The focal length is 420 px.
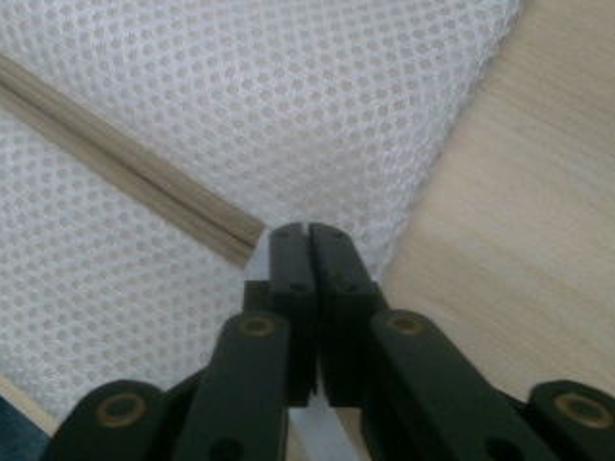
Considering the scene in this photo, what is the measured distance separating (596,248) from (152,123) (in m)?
0.114

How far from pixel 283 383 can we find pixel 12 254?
82 mm

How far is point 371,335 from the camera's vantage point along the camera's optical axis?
0.064 m

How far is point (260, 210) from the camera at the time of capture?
0.095 metres

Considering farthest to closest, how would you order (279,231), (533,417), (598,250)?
(598,250), (279,231), (533,417)

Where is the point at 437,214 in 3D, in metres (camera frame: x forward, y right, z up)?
(0.114, 0.034, 0.004)

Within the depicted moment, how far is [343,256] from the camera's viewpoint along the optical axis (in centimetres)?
7.8

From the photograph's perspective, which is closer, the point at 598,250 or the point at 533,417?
the point at 533,417

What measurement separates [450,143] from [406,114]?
2.2cm

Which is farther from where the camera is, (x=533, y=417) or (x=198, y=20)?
(x=198, y=20)

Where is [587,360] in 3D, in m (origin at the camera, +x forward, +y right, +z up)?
(0.111, 0.069, -0.033)

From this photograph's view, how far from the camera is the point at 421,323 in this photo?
0.066m

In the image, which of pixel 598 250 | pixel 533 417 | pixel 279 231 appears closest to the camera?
pixel 533 417

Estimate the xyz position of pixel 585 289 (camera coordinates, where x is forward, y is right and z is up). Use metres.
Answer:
(0.112, 0.069, -0.015)

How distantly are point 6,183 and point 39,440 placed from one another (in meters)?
0.134

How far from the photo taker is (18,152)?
0.315 ft

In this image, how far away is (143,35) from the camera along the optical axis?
0.097 m

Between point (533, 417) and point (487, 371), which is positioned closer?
point (533, 417)

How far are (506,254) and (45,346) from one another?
0.118 metres

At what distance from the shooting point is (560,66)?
0.373 ft

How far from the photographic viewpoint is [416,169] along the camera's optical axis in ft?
0.349

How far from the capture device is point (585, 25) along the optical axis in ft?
0.373

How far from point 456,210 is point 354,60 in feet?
0.154
